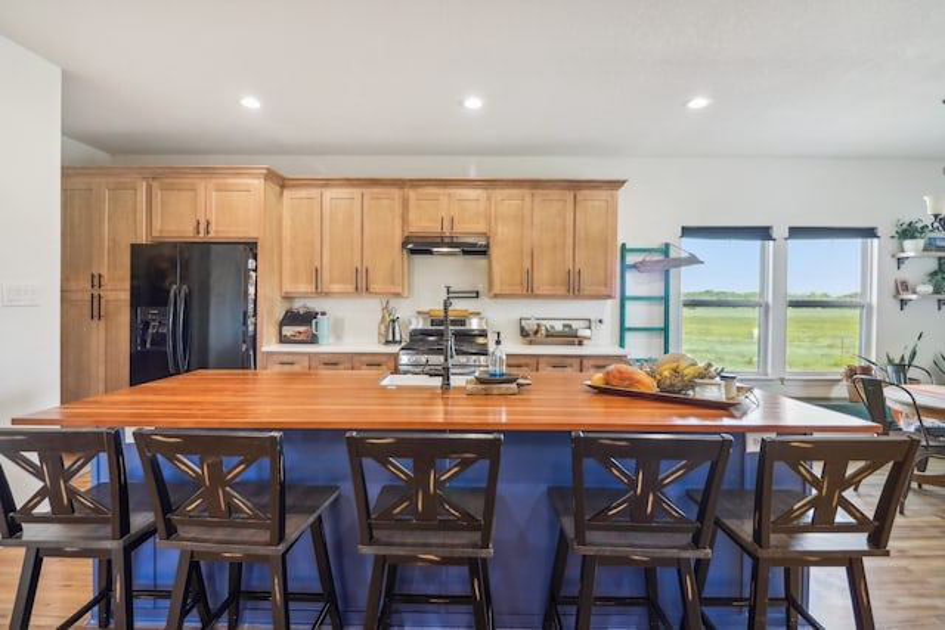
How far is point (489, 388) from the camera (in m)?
1.997
